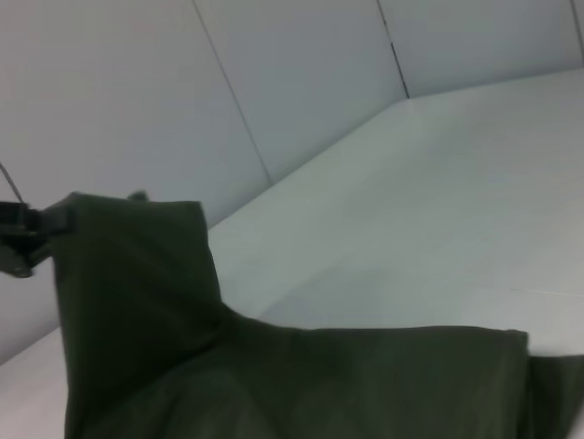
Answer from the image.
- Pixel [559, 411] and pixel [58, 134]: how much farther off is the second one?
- roughly 54.2 centimeters
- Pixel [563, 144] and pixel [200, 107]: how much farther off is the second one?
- roughly 29.5 centimeters
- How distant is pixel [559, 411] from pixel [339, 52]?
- roughly 94.0 centimeters
